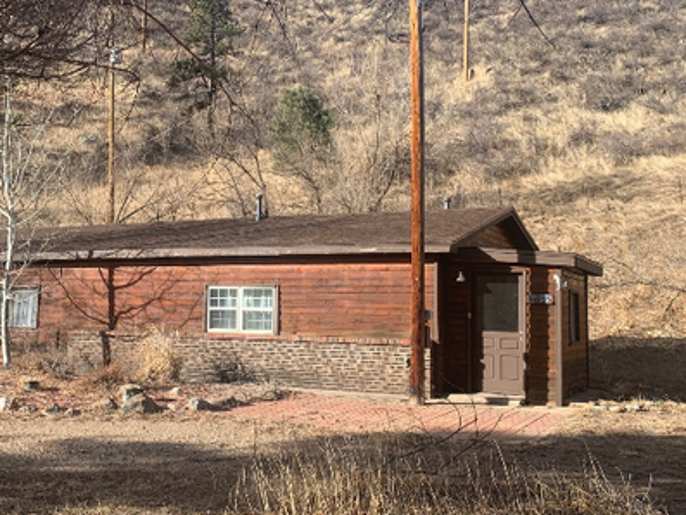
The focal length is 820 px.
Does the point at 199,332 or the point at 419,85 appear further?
the point at 199,332

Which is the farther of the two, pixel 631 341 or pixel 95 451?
pixel 631 341

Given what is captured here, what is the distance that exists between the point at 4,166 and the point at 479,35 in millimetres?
33191

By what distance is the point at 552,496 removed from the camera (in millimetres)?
5747

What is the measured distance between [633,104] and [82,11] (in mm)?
36814

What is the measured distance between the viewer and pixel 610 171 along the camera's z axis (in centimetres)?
3274

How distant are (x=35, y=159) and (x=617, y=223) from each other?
769 inches

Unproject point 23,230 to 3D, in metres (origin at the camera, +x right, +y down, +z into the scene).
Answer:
(-8.62, -0.72, 21.56)

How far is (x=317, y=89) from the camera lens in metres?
31.1

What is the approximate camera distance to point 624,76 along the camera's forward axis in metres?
39.3

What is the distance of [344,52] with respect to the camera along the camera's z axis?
32.2m

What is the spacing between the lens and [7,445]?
29.9ft

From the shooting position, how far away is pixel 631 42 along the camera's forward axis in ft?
138

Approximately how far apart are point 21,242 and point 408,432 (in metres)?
12.5

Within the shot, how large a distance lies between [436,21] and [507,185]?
47.2 ft

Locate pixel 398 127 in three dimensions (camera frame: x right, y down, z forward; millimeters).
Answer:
(1860, -4466, 28449)

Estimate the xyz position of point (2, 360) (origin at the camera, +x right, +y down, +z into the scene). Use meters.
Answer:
(-7.44, 2.25, 17.47)

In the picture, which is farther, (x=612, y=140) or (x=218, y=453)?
(x=612, y=140)

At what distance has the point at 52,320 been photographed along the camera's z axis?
18.0 meters

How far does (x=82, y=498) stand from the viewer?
6.54 m

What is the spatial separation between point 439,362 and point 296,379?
272cm

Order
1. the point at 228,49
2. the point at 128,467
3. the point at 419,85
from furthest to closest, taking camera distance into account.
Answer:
the point at 419,85
the point at 128,467
the point at 228,49

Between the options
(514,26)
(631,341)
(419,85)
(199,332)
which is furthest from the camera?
(514,26)
